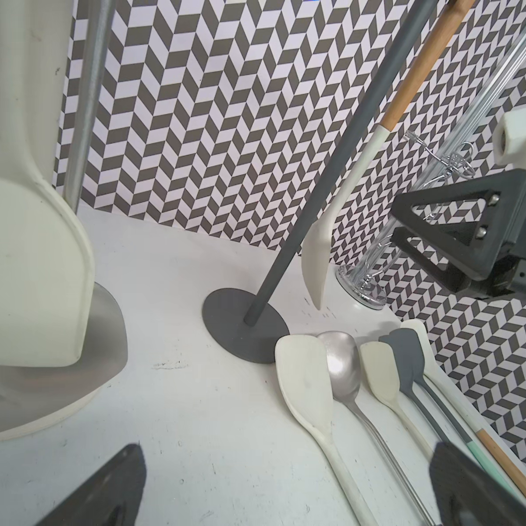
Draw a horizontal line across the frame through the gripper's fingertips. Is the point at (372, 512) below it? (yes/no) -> Yes
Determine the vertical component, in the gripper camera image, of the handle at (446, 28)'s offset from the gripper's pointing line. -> Up 16.3 cm
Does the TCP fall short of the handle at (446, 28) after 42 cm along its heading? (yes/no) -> No
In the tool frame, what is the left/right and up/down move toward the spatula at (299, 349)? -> Right 3.4 cm and down 16.2 cm
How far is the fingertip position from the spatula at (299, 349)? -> Around 29.9 cm
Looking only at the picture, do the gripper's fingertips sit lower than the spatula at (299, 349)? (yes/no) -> Yes
